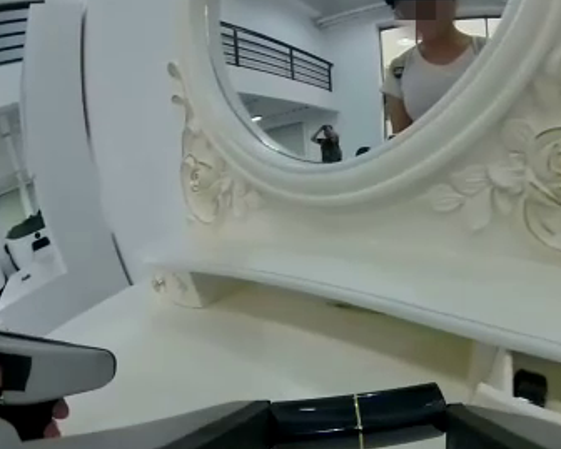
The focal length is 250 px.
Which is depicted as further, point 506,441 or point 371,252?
point 371,252

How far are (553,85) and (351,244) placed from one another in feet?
0.87

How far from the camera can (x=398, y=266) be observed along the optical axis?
21.5 centimetres

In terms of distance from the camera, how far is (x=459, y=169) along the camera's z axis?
204mm

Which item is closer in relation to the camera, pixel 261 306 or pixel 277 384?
pixel 277 384

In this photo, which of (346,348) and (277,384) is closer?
(277,384)

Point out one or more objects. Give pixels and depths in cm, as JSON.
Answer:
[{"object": "glossy black cylindrical makeup tube", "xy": [356, 413], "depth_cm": 7.2}]

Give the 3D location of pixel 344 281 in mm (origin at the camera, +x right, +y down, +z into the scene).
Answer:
(53, 47, 203)

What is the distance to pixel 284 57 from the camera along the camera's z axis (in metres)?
4.83

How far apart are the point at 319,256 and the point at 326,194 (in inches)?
3.05

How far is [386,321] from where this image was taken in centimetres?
27.0

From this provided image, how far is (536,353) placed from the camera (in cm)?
8.2

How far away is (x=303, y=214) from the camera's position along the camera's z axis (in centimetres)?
34.9

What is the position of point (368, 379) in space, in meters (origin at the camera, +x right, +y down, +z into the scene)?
(0.075, 0.142, 0.192)

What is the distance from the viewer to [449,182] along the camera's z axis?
21.3 centimetres

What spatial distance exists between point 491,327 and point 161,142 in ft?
2.12

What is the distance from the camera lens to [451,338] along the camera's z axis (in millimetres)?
209

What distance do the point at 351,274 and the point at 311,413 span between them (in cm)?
14.8
